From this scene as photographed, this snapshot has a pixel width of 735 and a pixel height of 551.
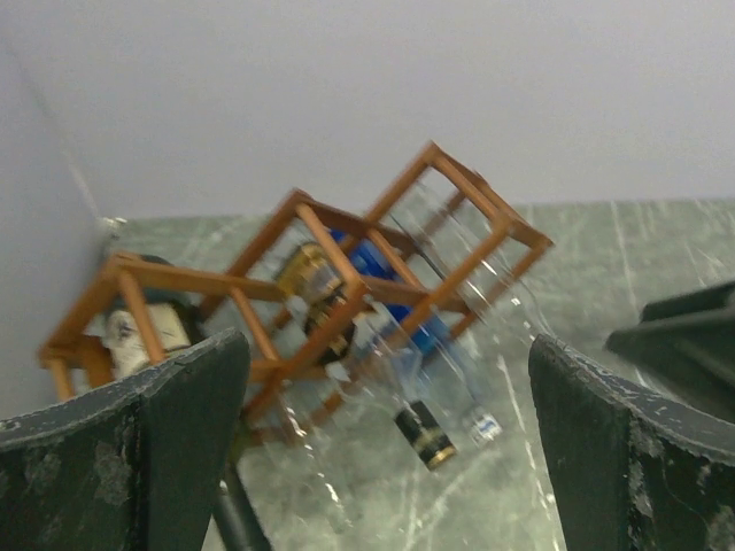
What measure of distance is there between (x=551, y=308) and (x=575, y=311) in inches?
1.35

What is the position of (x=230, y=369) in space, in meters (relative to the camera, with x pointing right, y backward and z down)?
(-0.036, -0.133, 0.025)

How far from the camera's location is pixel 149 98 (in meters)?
0.62

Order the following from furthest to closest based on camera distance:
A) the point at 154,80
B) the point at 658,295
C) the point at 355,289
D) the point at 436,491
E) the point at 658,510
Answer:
1. the point at 658,295
2. the point at 154,80
3. the point at 436,491
4. the point at 355,289
5. the point at 658,510

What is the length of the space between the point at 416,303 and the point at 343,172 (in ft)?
1.07

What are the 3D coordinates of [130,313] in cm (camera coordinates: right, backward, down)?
(-18.8, -41.0, 3.1)

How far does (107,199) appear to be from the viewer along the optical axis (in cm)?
74.0

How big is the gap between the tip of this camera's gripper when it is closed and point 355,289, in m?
0.24

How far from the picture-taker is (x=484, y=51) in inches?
23.81

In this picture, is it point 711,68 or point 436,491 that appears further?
point 711,68

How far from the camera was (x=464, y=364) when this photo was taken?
611 millimetres

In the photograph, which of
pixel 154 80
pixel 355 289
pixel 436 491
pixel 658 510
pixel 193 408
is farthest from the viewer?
pixel 154 80

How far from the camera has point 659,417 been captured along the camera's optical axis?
0.08 meters

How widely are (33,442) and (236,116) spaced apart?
642 millimetres

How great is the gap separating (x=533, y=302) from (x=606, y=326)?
0.341ft

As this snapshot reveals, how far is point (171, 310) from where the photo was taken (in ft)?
1.43

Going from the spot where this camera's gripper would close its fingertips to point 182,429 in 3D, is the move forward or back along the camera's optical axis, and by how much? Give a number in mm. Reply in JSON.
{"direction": "back", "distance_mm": 45}

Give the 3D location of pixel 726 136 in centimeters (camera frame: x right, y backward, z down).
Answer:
(56.3, -72.8, -21.9)

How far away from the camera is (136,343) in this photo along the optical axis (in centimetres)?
40.2

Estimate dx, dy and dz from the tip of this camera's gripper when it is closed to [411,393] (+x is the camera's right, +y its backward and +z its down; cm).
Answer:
(3.2, -27.5, 8.3)

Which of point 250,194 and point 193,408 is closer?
point 193,408

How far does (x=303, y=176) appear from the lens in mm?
732

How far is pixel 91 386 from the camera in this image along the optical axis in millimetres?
421

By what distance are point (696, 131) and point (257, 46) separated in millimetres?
645

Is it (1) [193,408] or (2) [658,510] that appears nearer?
(2) [658,510]

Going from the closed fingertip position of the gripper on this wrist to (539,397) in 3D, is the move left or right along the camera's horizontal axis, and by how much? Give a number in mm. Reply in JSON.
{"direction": "right", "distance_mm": 42}

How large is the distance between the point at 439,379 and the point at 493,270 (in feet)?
0.51
